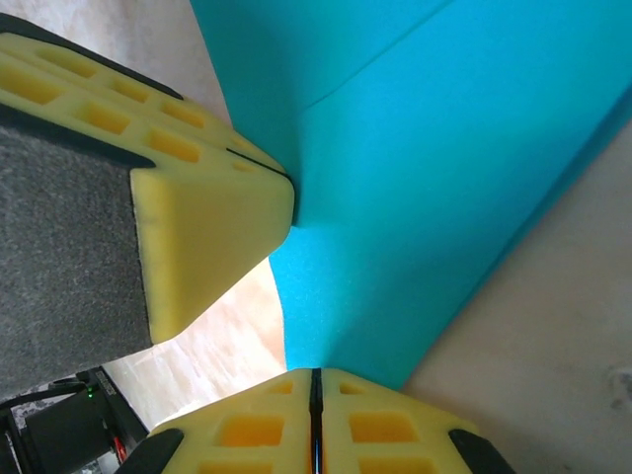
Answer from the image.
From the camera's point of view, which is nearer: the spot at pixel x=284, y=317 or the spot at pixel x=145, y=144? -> the spot at pixel x=145, y=144
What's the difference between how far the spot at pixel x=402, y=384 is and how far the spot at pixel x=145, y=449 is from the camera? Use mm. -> 24 millimeters
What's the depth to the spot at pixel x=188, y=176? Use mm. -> 61 millimeters
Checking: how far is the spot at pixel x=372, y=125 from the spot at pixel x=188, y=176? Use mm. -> 34 millimeters
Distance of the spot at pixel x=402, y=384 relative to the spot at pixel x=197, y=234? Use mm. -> 53 millimeters
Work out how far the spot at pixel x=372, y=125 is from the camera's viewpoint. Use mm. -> 70 millimeters
